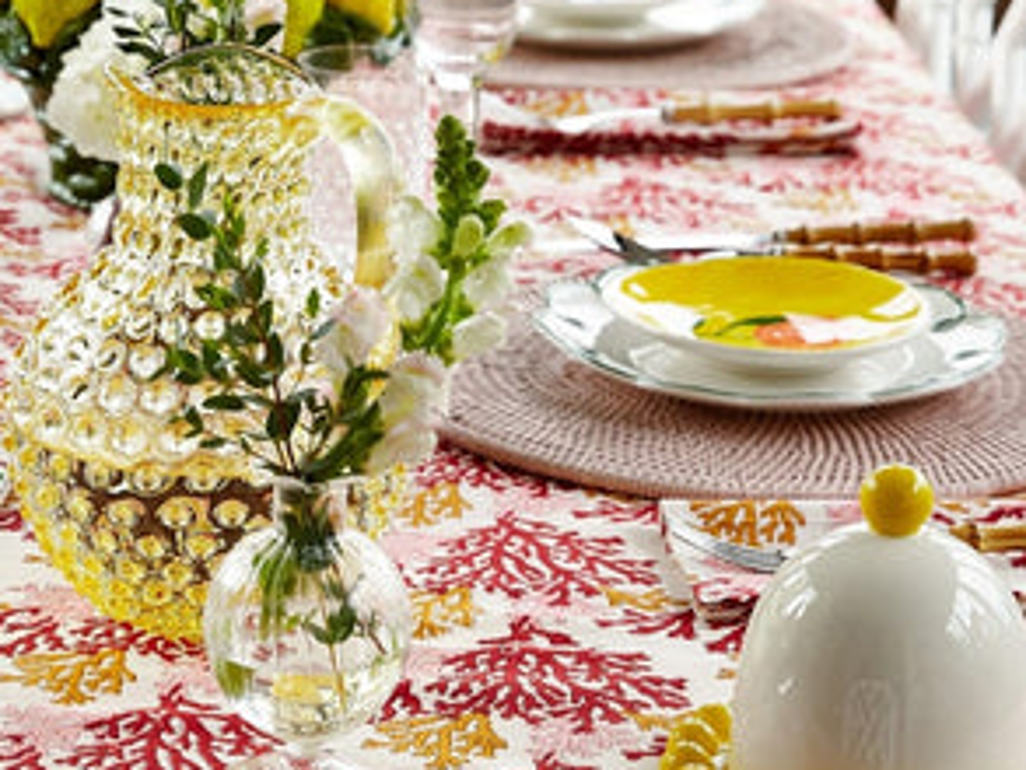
| more remote of the folded napkin seen at (653, 127) and the woven round placemat seen at (789, 446) | the folded napkin |
| the white dinner plate seen at (789, 393) camera range | 2.43 m |
| the hobnail glass vase seen at (152, 306) depth | 2.15 m |
| the spot at pixel (85, 411) depth from viewpoint | 2.14 m |
